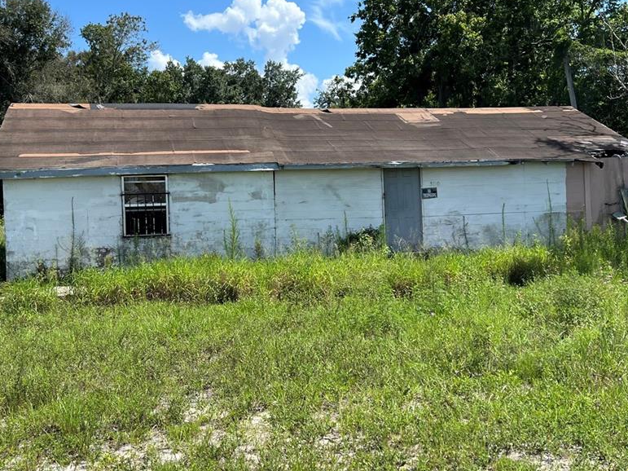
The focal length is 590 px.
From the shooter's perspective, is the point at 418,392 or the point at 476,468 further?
the point at 418,392

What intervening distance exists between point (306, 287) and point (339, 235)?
4.19 m

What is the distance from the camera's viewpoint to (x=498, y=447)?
4167mm

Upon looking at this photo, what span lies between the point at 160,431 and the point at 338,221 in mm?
9547

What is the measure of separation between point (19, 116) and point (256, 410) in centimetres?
1250

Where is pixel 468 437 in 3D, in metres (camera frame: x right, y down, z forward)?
(1.13, 1.48, 4.26)

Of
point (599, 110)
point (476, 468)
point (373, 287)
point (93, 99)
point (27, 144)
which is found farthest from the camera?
point (93, 99)

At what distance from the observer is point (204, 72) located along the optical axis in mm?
42058

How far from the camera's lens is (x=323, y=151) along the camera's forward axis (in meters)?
14.3

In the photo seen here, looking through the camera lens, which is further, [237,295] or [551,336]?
[237,295]

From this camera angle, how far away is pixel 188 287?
1002 cm

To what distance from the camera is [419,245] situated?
14.4m

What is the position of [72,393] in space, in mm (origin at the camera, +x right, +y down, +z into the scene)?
(-2173, 1431, 5471)

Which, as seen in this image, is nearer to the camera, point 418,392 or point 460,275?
point 418,392

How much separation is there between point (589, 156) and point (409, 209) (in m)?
4.84

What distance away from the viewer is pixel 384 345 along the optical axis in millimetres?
6570

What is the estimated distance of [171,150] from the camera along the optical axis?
45.2ft

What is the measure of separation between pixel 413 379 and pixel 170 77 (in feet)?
128

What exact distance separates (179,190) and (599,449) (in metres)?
10.8

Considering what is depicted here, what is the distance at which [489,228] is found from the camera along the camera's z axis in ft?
47.9

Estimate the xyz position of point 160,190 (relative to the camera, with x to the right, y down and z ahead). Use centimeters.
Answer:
(-334, -98, 1328)

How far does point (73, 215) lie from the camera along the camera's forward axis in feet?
42.3

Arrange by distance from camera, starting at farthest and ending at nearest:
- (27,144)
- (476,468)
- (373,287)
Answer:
1. (27,144)
2. (373,287)
3. (476,468)
